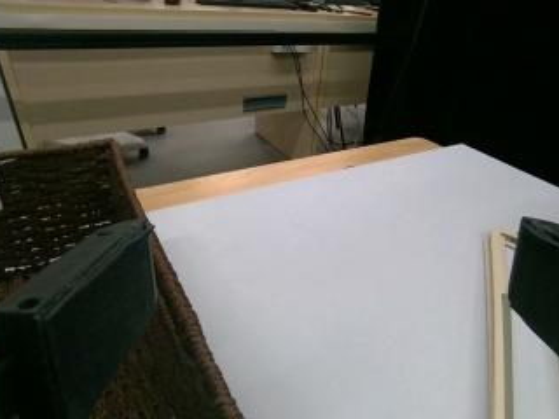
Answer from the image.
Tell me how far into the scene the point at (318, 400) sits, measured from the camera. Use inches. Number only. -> 10.5
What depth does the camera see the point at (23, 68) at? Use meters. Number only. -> 1.196
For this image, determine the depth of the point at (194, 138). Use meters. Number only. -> 2.194
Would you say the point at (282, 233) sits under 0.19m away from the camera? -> no
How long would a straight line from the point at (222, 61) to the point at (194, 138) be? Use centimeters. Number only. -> 78.5
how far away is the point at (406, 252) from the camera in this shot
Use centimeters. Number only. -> 42.1
